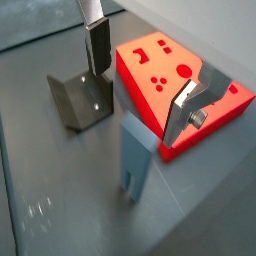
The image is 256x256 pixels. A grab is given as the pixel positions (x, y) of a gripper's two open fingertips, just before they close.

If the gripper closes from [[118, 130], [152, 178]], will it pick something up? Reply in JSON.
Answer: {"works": true}

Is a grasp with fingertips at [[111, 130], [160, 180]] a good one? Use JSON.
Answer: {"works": true}

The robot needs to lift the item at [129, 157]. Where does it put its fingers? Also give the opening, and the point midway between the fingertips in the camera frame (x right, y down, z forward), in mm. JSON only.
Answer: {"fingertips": [[114, 140], [158, 160]], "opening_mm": 53, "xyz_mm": [13, 19, 180]}

